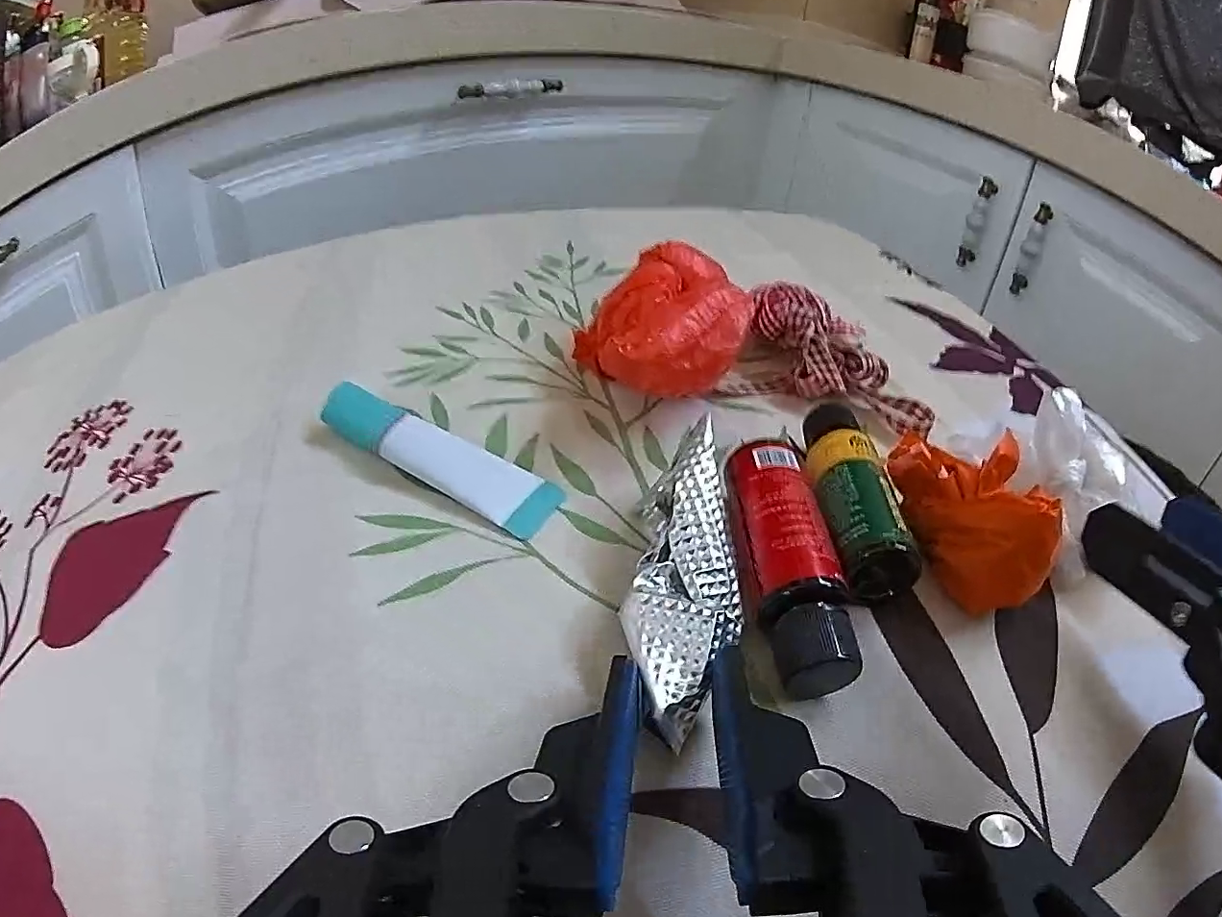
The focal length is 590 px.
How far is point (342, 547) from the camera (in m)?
0.147
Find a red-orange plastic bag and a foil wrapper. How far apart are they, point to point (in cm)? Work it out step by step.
Red-orange plastic bag: at (668, 331), depth ~ 16.6 cm
Foil wrapper: at (678, 612), depth ~ 13.2 cm
Difference across the image ~ 7.7 cm
Depth difference = 16.6 - 13.2 = 3.4 cm
Distance = sqrt(difference across the image**2 + depth difference**2) = sqrt(7.7**2 + 3.4**2) = 8.4 cm
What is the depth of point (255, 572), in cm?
13.6
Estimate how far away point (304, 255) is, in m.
0.299
